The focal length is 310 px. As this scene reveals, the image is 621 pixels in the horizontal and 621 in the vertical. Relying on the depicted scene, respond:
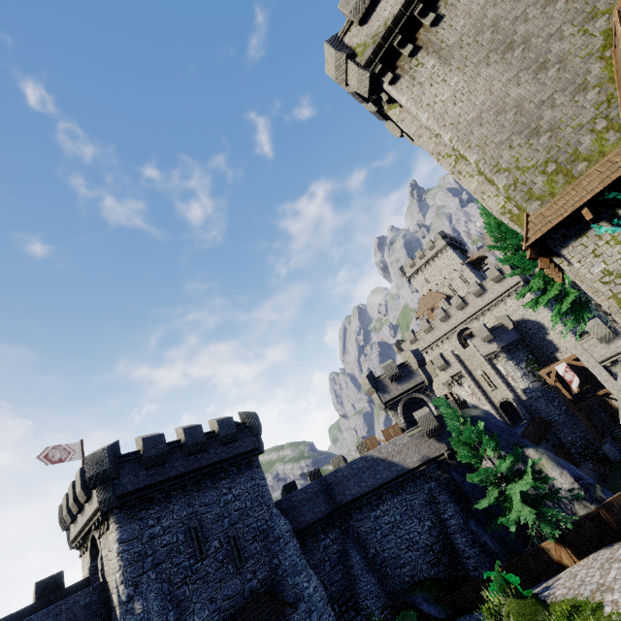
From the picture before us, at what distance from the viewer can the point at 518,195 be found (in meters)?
10.6

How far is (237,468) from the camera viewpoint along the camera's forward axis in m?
22.5

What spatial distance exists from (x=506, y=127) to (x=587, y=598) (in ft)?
57.5

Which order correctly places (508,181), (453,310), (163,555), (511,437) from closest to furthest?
(508,181) → (163,555) → (511,437) → (453,310)

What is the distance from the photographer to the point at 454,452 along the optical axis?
25.1 meters

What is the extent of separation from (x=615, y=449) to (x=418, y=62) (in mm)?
39078

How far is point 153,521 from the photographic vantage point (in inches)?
702

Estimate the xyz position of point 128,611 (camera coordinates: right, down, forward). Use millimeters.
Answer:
(-8849, 14653, 15102)

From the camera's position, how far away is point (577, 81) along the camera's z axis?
31.5ft

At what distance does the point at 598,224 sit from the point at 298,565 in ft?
79.1

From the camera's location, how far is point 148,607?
1524cm

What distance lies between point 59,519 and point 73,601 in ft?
29.5

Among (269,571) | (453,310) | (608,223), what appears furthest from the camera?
(453,310)

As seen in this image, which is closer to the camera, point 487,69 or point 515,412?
point 487,69

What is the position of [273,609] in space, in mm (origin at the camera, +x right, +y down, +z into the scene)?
(-2152, 17248, 17891)

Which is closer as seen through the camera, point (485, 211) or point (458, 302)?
point (485, 211)

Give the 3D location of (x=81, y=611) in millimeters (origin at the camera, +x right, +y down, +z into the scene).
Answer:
(-11809, 15570, 16047)

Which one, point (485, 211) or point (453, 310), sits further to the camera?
point (453, 310)

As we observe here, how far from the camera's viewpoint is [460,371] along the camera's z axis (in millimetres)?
41250

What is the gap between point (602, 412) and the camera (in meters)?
34.8

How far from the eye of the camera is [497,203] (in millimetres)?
11984

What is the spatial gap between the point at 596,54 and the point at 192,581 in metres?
28.4

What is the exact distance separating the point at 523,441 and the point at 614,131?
2627cm
